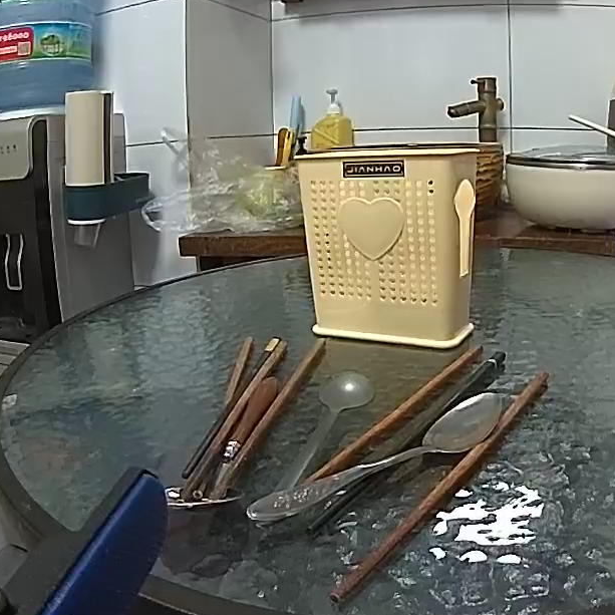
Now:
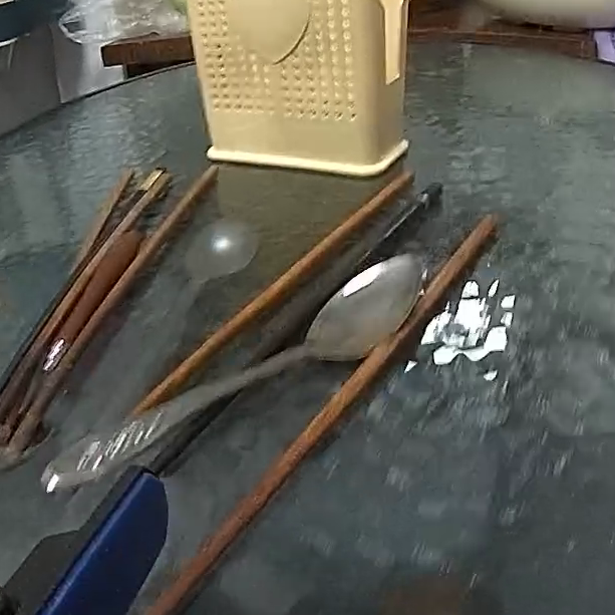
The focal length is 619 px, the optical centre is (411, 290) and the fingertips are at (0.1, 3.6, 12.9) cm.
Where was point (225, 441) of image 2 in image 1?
[376, 502]
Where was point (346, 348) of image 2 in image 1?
[454, 445]
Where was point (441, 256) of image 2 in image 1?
[513, 393]
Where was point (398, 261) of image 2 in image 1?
[484, 395]
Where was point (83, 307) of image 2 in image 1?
[246, 421]
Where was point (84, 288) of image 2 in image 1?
[243, 410]
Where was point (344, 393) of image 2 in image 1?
[458, 470]
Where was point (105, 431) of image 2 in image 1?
[289, 489]
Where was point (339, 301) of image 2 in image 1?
[444, 421]
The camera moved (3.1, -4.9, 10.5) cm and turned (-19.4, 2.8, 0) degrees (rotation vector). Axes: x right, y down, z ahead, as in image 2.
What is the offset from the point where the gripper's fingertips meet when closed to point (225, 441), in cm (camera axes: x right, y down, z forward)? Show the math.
Same point in image 1: (376, 502)
Lens distortion: significant, but it mostly cancels in the depth
Corrected for the turn = (376, 502) rotated by (19.4, -2.8, 0) degrees = (348, 285)
Disparity in y = 285 - 441 = -156 px
Pixels from centre = 285 - 290 = -5 px
Depth = (focal length × move down - pixels from centre × move ahead) / disparity = (619 × (-4.9) - (-5) × 10.5) / (-156) = (-3033.1 - (-52.5)) / (-156) = -2980.6 / (-156) = 19.1 cm
Right of the camera ≈ -6.1 cm
Down from the camera ≈ 4.9 cm
Offset = (right, down, depth) - fingertips = (-6.1, 4.9, 19.1) - (0.1, 3.6, 12.9) = (-6.2, 1.3, 6.2) cm
Between the fingers? no
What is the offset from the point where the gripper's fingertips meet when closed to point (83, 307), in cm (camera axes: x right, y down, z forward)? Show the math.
Same point in image 1: (246, 421)
Lens distortion: too large to triangulate
Depth by eye ≈ 24.3 cm
Right of the camera ≈ -14.3 cm
Down from the camera ≈ 0.8 cm
Offset = (right, down, depth) - fingertips = (-14.3, 0.8, 24.3) - (0.1, 3.6, 12.9) = (-14.4, -2.8, 11.4) cm
Between the fingers? no
